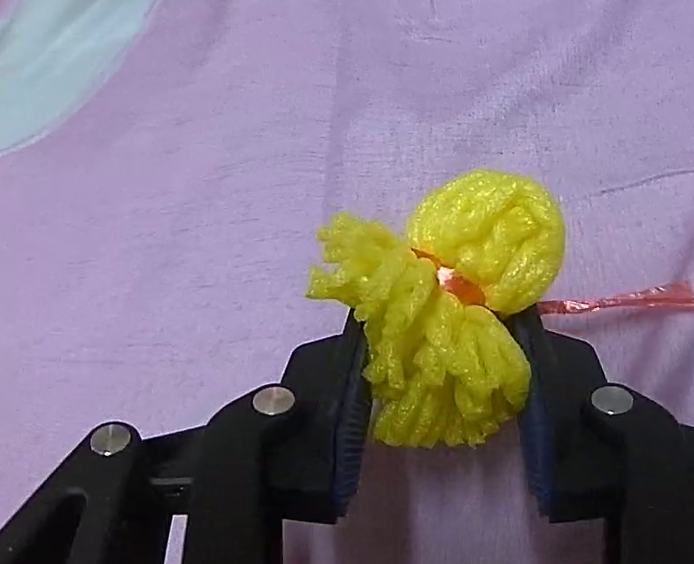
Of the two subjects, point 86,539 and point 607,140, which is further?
point 607,140

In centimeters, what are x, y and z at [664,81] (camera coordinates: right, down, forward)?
(10.8, -6.6, 15.4)

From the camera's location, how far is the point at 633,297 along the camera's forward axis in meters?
0.133

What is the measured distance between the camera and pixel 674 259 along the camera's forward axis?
133 mm

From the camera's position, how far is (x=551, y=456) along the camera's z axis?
73 millimetres

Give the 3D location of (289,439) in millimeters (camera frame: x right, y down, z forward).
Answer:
(-9, 25, 82)

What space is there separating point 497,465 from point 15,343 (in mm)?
181

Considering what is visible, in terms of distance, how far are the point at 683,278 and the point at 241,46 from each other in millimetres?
194

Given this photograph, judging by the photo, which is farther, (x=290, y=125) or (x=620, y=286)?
(x=290, y=125)

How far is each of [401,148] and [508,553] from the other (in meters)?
0.128

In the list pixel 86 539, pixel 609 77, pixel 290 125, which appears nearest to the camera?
pixel 86 539

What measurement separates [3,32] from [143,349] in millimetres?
266

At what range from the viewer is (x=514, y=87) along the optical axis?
170mm

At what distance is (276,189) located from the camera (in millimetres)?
183

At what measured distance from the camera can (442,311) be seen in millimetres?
97

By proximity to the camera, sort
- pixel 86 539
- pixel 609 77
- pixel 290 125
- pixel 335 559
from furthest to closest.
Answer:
1. pixel 290 125
2. pixel 609 77
3. pixel 335 559
4. pixel 86 539

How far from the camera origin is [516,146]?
0.532 feet

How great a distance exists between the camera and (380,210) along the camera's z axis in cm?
16.9

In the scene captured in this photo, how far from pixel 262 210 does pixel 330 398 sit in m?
0.107

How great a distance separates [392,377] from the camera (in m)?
0.096

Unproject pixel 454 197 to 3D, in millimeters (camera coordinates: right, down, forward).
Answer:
(23, -18, 113)

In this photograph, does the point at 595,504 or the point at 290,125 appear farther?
the point at 290,125

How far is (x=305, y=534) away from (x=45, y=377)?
11.2 centimetres
